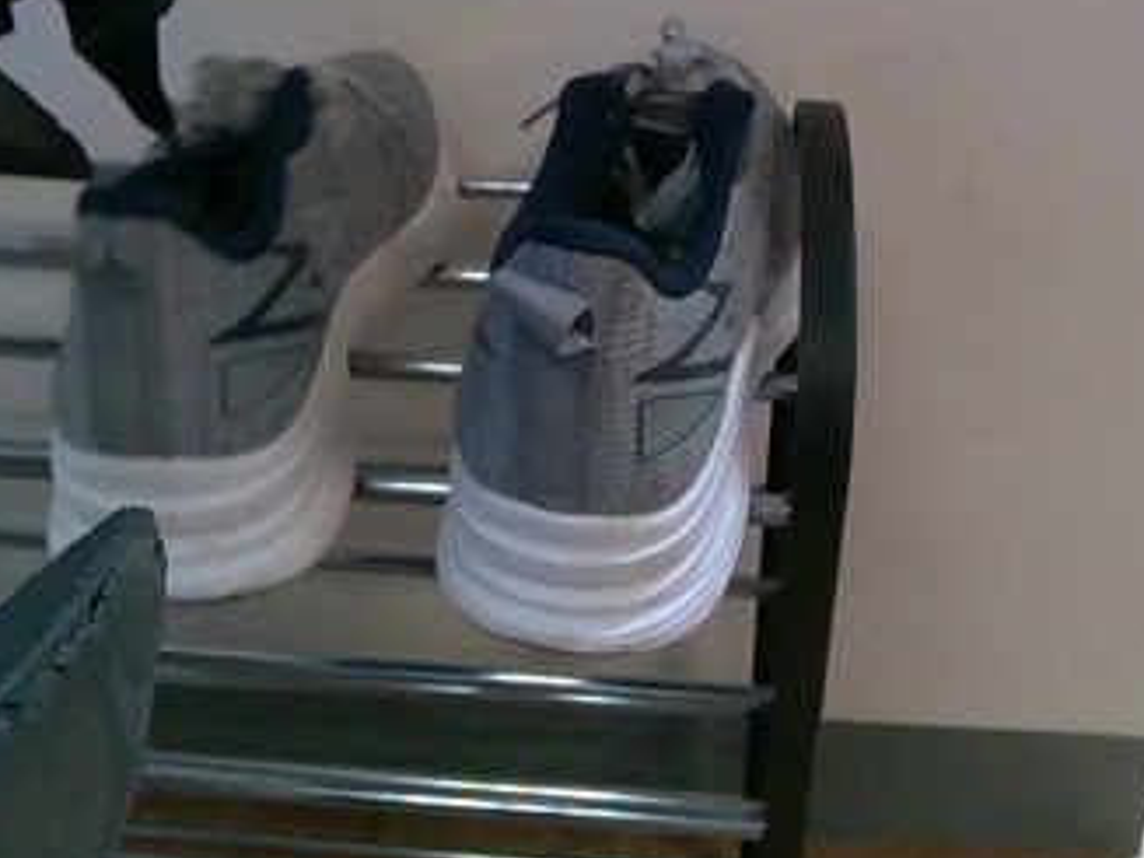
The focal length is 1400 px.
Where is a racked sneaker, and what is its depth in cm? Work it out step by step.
Location: (253, 246)
Edge pixels: (77, 253), (347, 349)
Span in the image = √((347 − 77)² + (349 − 253)²) = 287 px
Real span ≈ 7.9 cm
Depth = focal length × real span / span in the image = 1400 × 7.9 / 287 = 38.5 cm
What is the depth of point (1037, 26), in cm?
54.4
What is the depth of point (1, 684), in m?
0.078
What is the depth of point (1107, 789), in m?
0.832
